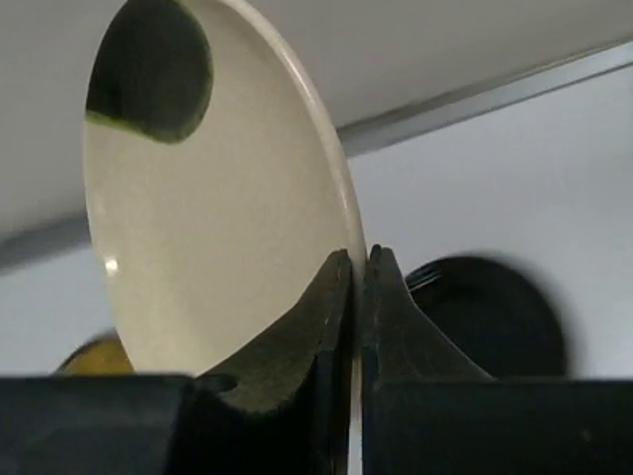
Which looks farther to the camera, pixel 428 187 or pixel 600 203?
pixel 428 187

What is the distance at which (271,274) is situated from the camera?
7.24 inches

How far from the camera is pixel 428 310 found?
1.466 ft

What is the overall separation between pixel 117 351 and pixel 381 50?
349 millimetres

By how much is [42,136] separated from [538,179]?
46.1 centimetres

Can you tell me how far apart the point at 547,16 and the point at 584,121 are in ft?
0.306

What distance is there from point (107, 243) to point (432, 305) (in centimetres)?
27.3

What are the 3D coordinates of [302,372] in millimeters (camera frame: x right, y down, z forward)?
(-2, 17, 82)

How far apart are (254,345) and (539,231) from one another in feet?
1.245

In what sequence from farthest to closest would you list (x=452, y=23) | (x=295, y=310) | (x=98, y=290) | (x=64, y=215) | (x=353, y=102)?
(x=64, y=215)
(x=98, y=290)
(x=353, y=102)
(x=452, y=23)
(x=295, y=310)

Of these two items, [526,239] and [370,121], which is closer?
[526,239]

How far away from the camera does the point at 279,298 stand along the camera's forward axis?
7.21 inches

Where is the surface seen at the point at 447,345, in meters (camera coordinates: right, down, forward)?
(0.019, 0.016, 0.091)

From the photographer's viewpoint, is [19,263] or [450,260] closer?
[450,260]

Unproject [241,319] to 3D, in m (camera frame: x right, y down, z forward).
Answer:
(-0.022, 0.025, 0.197)

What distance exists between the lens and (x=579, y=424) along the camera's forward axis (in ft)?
0.104

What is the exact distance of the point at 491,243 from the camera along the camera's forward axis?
450 millimetres

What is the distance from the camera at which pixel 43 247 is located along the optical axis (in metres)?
0.741

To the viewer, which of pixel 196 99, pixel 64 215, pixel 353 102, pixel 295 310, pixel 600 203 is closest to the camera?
pixel 295 310

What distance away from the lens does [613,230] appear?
40.8 cm

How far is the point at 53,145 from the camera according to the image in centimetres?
63.5

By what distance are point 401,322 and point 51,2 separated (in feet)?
1.581

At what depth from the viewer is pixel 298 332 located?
9.8 cm
